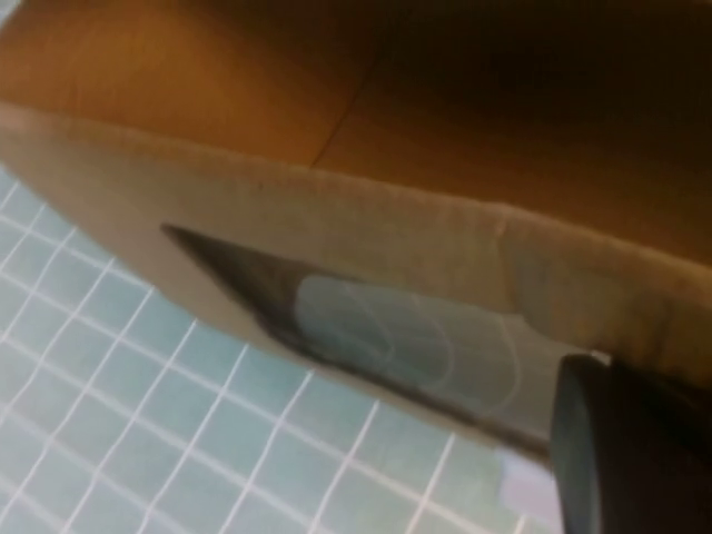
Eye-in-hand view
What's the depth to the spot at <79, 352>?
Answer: 18.9 inches
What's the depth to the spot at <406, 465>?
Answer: 14.7 inches
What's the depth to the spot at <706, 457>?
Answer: 3.3 inches
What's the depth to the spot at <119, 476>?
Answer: 16.6 inches
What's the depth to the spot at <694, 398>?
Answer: 3.7 inches
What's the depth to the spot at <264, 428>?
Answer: 16.1 inches
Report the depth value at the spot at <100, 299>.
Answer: 19.6 inches
